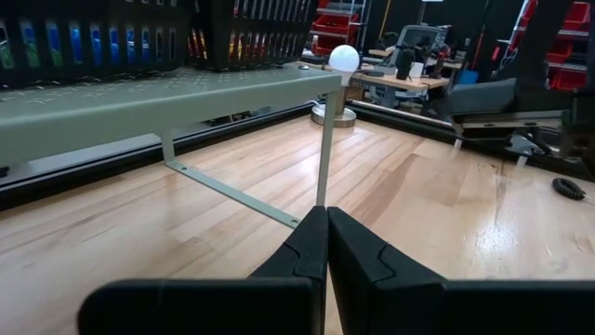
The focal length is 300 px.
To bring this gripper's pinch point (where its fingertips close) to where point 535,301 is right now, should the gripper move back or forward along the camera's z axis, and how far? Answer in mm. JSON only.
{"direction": "back", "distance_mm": 75}

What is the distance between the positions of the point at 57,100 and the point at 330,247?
0.099 m

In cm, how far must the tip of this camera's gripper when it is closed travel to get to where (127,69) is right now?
11.3

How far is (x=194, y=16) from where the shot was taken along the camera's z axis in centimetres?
16.5

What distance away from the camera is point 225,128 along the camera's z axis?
1.617 ft

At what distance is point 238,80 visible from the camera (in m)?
0.165

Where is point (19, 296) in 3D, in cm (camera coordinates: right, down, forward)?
(-18.9, 8.5, 20.1)

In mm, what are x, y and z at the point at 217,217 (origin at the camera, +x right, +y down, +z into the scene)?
(-84, 47, 304)

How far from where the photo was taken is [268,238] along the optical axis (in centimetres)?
28.2

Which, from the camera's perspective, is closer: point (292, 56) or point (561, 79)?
point (292, 56)

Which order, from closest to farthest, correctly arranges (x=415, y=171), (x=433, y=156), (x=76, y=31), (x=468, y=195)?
(x=76, y=31) → (x=468, y=195) → (x=415, y=171) → (x=433, y=156)

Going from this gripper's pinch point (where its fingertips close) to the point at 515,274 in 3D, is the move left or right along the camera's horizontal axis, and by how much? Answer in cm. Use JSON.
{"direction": "right", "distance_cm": 18.6}

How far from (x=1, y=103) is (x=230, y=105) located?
0.078 m

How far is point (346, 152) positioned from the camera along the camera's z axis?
500 mm

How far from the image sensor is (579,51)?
2964 mm

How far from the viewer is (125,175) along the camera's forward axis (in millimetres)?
358

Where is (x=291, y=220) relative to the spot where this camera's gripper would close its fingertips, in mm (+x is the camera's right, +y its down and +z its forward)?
(-19, 32, 202)

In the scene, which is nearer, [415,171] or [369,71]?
[415,171]

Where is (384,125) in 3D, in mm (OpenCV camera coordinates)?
(188, -101, 671)

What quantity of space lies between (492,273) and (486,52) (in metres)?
3.888

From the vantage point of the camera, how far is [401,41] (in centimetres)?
260.3

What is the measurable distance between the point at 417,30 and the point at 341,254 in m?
2.833

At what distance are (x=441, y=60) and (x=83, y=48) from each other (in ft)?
7.949

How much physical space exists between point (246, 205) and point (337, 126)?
0.345 m

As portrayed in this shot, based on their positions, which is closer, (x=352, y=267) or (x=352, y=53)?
(x=352, y=267)

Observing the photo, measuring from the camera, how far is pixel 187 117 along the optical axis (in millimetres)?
124

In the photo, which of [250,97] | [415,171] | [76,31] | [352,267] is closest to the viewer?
[352,267]
